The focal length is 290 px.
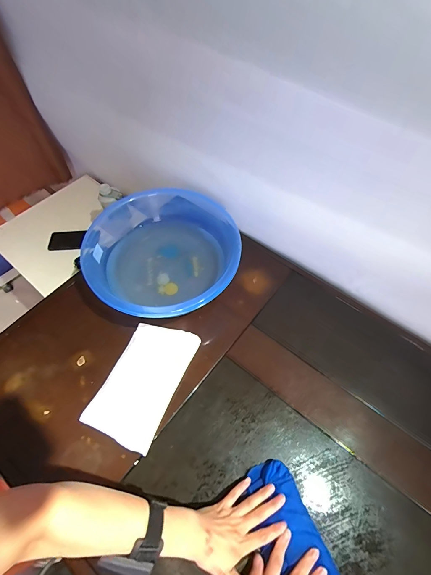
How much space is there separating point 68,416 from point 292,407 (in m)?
0.411

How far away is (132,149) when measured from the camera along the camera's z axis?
1248 millimetres

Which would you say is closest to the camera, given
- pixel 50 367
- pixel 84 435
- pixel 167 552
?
pixel 167 552

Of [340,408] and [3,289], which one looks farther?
[3,289]

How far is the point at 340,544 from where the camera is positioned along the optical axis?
0.449m

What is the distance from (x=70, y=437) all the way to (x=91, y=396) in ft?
0.237

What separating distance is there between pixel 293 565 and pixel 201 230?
602mm

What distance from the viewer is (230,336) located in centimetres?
61.5

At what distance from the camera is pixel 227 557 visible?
1.280 feet

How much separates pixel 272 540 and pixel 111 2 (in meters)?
1.357

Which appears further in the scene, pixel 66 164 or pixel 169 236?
pixel 66 164

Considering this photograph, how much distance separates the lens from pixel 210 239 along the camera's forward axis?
0.660m

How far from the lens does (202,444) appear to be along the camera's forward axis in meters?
0.512

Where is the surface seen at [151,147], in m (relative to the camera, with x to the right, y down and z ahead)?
(-0.271, -0.596, 1.245)

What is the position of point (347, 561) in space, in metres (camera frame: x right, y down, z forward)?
(0.198, 0.411, 0.439)

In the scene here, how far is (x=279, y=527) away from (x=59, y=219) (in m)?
1.236

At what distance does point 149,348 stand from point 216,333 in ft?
0.456

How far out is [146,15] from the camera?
3.208 ft

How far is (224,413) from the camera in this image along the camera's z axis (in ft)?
1.759

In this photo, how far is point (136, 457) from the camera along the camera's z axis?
0.504m

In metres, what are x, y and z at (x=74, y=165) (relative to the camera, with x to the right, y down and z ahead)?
(-0.577, -0.498, 1.195)

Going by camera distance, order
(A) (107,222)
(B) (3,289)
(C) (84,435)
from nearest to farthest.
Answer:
(C) (84,435), (A) (107,222), (B) (3,289)

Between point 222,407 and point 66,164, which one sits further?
point 66,164
